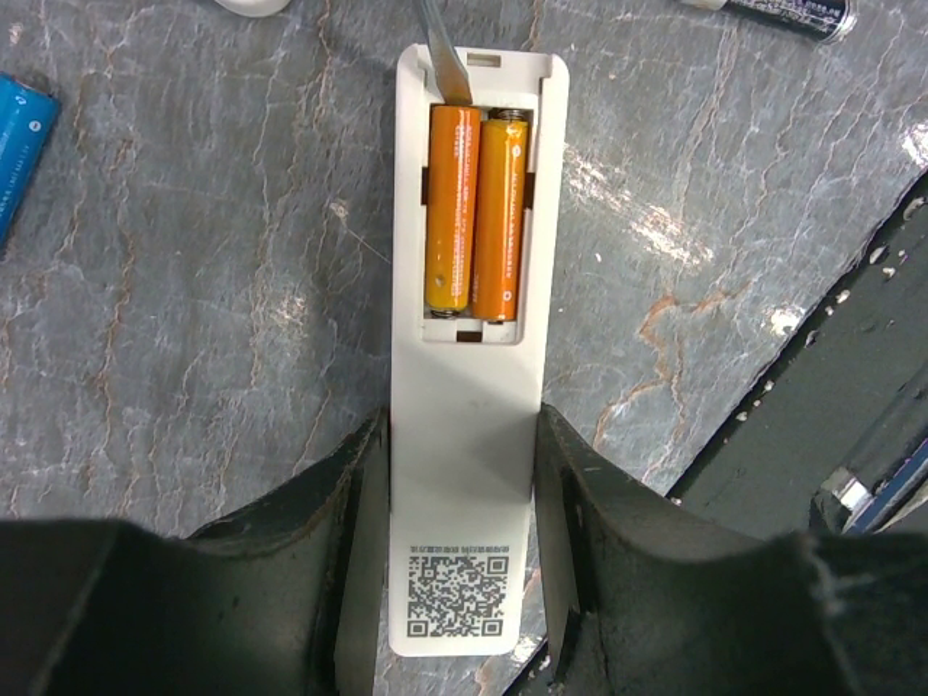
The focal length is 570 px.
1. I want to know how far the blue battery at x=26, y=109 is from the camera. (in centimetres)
roughly 11.4 centimetres
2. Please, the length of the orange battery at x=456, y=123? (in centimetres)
roughly 4.3 centimetres
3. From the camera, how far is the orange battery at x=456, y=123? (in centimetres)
roughly 11.3 centimetres
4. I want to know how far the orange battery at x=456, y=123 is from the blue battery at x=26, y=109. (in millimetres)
roughly 87 millimetres
